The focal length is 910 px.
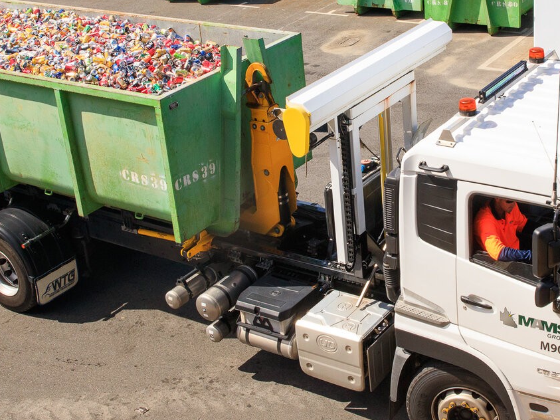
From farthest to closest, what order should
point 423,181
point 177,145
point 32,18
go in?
point 32,18 > point 177,145 > point 423,181

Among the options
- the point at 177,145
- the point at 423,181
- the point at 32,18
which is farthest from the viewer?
the point at 32,18

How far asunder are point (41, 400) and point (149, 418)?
1029mm

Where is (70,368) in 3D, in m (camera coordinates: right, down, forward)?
(-1.82, 1.38, 8.37)

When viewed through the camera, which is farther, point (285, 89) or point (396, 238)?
point (285, 89)

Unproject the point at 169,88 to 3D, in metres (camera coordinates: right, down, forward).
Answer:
(-0.88, -0.99, 7.40)

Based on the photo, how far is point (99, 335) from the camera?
28.9 feet

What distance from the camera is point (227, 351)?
8.39 meters

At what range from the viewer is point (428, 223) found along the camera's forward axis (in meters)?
5.92

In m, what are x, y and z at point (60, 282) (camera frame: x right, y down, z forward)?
(-2.07, 0.68, 9.04)

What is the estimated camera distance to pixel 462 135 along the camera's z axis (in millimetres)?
5889

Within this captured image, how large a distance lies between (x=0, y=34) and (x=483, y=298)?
229 inches

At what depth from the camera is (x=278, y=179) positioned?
7620mm

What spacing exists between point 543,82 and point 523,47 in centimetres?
1003

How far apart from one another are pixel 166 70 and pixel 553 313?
385cm

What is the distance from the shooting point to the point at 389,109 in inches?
286

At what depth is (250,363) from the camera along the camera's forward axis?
8.17 metres

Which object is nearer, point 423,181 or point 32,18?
point 423,181

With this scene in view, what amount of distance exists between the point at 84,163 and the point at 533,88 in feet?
12.7

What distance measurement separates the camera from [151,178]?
24.6 ft

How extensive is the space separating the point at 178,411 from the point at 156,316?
1555 mm

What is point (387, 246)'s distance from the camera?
656 cm

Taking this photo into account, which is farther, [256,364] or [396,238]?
[256,364]
